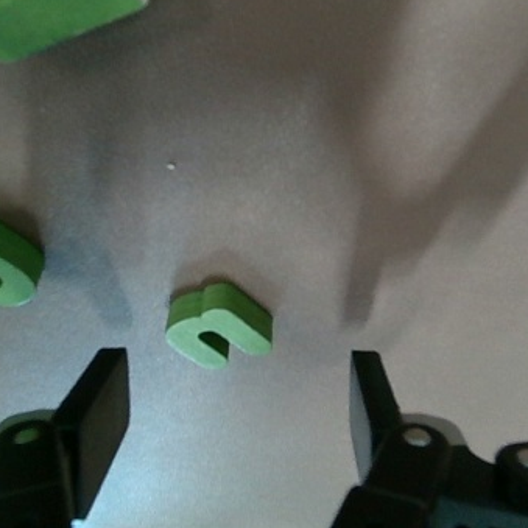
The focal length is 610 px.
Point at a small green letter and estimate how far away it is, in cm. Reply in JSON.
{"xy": [217, 324], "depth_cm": 14.8}
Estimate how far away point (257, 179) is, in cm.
12.5
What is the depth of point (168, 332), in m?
0.152
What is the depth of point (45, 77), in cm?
10.8
